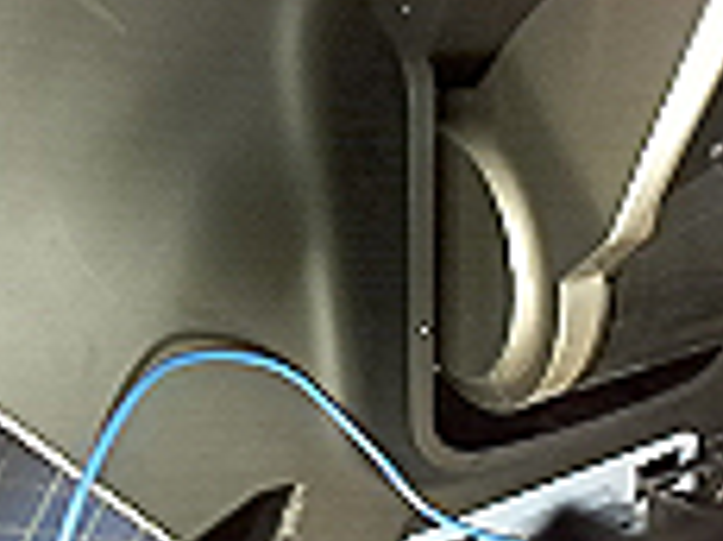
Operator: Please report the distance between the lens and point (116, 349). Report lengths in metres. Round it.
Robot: Roughly 0.22 m.
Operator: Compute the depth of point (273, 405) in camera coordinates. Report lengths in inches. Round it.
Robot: I'd say 10 in.
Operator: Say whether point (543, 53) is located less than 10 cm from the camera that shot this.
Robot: No.
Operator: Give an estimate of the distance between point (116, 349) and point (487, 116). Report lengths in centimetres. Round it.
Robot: Around 16 cm.
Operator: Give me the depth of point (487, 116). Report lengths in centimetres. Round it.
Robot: Estimated at 20 cm.
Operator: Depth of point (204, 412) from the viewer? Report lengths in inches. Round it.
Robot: Roughly 9 in from the viewpoint.
